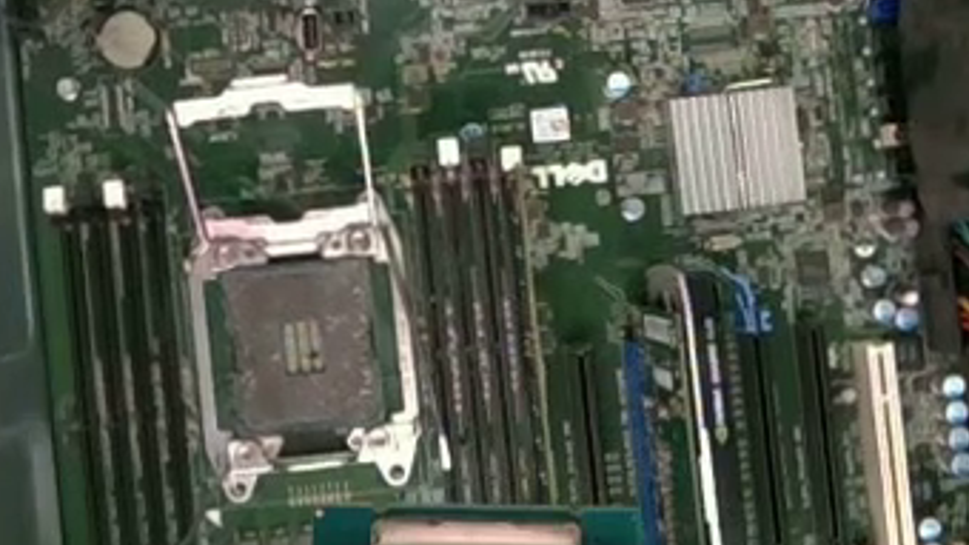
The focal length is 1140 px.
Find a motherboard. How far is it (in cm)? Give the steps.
Pixel: (534, 218)
Edge pixels: (52, 368), (917, 288)
Apparent size = √((917 − 52)² + (368 − 288)²) = 869 px
Actual size ≈ 30.5 cm
Depth = focal length × actual size / apparent size = 1140 × 30.5 / 869 = 40.0 cm
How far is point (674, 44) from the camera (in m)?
0.402
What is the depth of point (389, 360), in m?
0.396
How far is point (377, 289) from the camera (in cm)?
39.7
